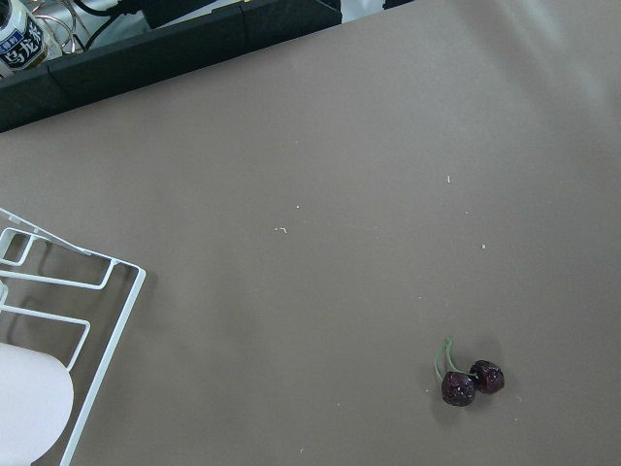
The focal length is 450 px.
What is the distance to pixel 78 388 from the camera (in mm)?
371

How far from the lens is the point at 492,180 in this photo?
0.432m

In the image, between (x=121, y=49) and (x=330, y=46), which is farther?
(x=330, y=46)

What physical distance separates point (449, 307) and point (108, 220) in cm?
31.8

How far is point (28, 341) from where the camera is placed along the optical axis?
38.2 cm

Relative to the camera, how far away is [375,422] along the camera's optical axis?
0.368 m

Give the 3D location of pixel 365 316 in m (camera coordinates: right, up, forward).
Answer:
(0.047, -0.070, 0.393)

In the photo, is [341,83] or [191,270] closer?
[191,270]

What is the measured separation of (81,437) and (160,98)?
1.037 ft

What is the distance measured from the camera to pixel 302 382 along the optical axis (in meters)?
0.376

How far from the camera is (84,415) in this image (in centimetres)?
36.3

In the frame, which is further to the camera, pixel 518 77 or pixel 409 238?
pixel 518 77

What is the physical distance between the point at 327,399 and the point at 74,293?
0.779 ft

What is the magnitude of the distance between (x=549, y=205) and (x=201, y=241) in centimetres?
32.7

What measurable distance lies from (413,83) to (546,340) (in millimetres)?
276

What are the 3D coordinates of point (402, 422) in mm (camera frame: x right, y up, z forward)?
(74, -153, 368)

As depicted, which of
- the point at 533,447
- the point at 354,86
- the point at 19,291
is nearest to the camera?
the point at 533,447

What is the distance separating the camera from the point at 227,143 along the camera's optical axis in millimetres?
440

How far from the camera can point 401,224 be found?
0.418 metres

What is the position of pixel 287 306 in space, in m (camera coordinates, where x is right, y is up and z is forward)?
(-0.020, -0.062, 0.395)

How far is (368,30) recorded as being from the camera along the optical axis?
1.580ft

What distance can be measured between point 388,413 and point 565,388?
0.151 m

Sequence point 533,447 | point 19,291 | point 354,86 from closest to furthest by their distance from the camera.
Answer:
point 533,447 < point 19,291 < point 354,86
